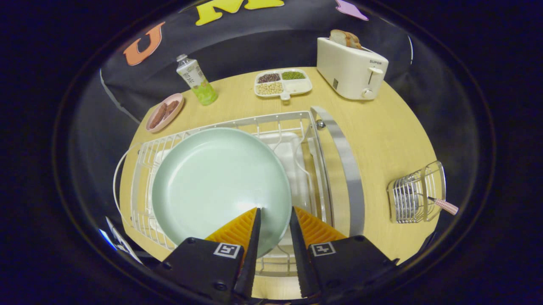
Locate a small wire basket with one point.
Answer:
(414, 196)

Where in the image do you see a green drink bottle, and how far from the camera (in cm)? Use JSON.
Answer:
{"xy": [197, 80], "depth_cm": 27.7}

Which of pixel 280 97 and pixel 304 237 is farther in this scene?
pixel 280 97

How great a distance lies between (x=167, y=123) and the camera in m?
0.352

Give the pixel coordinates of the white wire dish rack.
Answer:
[305,123]

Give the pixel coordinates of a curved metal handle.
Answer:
(345, 161)

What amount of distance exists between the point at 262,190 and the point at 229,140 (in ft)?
0.312

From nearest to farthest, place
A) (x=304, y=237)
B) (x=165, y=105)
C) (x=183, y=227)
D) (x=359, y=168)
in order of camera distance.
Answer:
(x=304, y=237) < (x=183, y=227) < (x=359, y=168) < (x=165, y=105)

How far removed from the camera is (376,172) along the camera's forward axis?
221mm

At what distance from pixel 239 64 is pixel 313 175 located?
1.850 feet

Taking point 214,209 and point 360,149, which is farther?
point 360,149

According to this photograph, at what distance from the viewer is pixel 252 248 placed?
7.3cm

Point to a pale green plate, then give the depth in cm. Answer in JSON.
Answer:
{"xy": [220, 181], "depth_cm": 18.6}

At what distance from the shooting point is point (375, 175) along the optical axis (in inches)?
8.62

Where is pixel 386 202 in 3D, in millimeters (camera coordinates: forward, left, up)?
(189, -226, -109)

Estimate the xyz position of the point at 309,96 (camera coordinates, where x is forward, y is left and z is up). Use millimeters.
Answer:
(325, -90, 180)

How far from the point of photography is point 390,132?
0.254 metres

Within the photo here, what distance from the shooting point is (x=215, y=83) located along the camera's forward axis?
1.444ft

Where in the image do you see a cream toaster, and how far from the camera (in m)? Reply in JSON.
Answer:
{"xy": [352, 70], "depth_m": 0.208}

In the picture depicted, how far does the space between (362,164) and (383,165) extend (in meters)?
0.058

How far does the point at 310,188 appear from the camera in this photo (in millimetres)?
227

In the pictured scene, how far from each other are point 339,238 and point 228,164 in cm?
17.4

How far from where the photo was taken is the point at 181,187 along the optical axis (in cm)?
18.4
